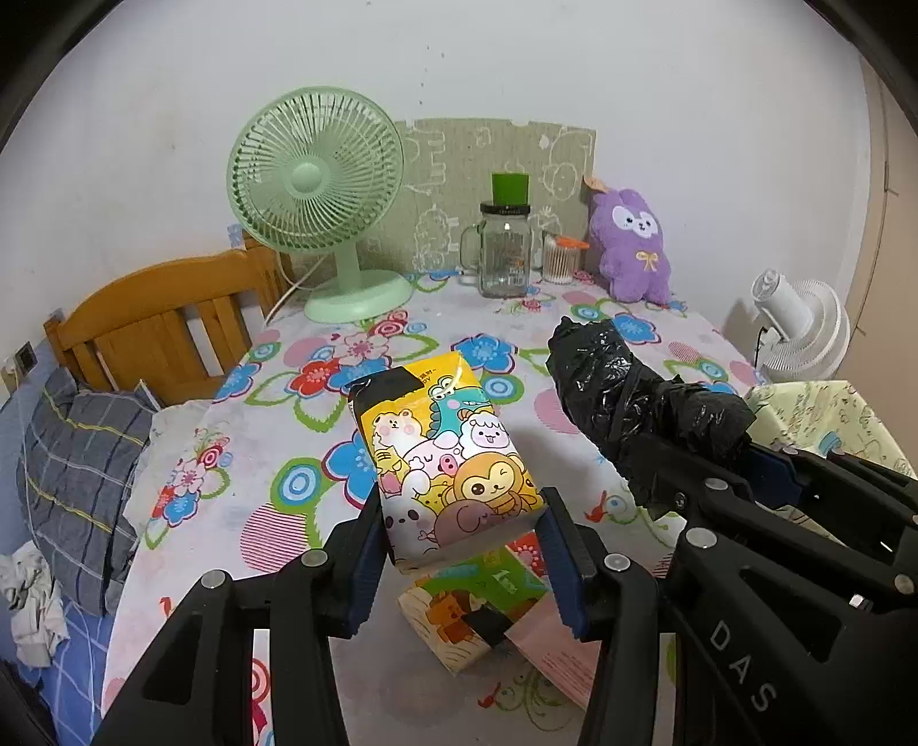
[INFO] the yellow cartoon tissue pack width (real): 45 mm
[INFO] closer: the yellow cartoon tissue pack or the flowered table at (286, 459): The yellow cartoon tissue pack
